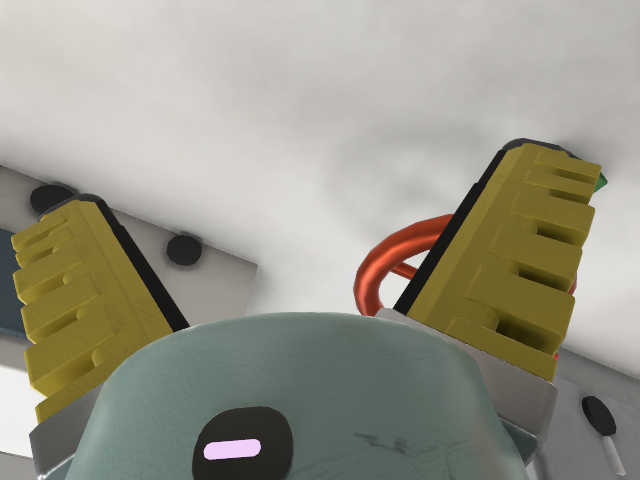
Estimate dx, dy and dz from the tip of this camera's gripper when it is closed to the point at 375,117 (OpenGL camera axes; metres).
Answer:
(0.043, 0.072, -0.133)

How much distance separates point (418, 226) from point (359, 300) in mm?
64

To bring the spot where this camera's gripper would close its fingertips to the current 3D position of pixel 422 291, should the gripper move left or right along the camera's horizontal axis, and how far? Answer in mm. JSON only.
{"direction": "right", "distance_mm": 25}

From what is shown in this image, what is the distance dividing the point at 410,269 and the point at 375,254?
0.96 inches

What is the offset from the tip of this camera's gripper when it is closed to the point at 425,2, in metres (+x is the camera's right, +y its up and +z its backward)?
(0.062, 0.118, -0.083)

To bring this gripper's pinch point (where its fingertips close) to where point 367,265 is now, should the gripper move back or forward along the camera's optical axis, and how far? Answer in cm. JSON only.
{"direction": "forward", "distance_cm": 9.1}

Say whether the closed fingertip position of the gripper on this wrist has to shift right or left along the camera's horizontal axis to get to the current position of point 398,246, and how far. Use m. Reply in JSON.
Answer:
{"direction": "right", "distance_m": 0.046}

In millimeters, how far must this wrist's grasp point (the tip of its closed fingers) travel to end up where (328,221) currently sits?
206

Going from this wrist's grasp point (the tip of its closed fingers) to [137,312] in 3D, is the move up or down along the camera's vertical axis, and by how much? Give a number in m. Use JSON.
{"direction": "down", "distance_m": 0.024}

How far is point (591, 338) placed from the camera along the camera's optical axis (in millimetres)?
413

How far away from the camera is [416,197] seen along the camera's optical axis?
295mm

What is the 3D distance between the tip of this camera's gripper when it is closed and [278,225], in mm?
216

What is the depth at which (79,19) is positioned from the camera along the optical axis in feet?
0.733

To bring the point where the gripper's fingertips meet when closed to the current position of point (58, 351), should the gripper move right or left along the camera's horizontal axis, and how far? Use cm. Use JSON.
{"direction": "left", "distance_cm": 4.2}

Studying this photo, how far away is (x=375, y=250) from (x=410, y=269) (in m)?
0.025

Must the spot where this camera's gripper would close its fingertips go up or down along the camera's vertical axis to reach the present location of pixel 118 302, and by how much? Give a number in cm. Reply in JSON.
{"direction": "down", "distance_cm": 2.3}

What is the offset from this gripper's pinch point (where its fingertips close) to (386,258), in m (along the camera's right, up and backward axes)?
(0.041, -0.020, -0.081)

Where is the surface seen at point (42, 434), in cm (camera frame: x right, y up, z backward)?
(-4.1, -2.9, -5.5)

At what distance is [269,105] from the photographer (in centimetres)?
25.1

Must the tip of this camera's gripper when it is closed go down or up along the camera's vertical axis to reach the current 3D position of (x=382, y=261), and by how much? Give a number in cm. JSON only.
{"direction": "down", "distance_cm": 2.2}
